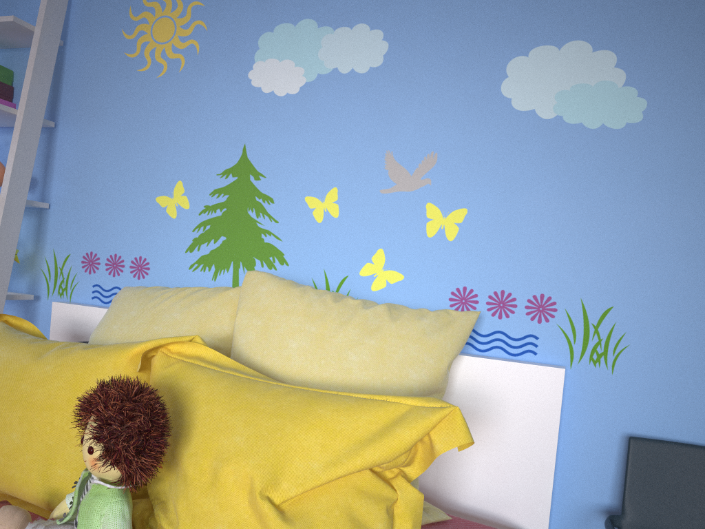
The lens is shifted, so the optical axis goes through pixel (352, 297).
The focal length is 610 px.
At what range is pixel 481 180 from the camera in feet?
5.16

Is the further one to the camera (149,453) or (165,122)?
(165,122)

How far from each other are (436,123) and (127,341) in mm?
966

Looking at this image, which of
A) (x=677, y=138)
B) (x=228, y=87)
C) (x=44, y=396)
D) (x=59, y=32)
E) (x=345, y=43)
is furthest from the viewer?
(x=59, y=32)

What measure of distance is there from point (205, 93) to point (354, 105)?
0.48 m

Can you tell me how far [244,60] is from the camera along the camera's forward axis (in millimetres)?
1799

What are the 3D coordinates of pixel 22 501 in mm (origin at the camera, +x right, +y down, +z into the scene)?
(-648, 399, 1198)

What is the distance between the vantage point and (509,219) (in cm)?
155

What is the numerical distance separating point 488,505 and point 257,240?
0.96 meters

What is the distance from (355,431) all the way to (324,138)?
3.18ft

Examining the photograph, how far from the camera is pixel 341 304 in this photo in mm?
1417

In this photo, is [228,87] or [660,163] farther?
[228,87]

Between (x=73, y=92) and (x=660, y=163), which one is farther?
(x=73, y=92)

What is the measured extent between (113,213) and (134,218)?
3.3 inches

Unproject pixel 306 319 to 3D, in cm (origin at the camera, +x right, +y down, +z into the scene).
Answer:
(-11, 5, 138)

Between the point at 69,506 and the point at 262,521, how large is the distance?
0.38 metres

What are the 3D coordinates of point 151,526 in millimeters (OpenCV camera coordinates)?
(-350, 397, 1058)

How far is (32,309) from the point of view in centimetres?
207

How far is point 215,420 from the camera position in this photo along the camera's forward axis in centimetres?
106

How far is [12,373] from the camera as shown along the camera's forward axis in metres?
1.25

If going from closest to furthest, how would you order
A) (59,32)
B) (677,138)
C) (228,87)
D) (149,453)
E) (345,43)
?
1. (149,453)
2. (677,138)
3. (345,43)
4. (228,87)
5. (59,32)

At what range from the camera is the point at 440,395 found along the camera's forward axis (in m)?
1.39

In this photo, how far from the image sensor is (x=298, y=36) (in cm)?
174
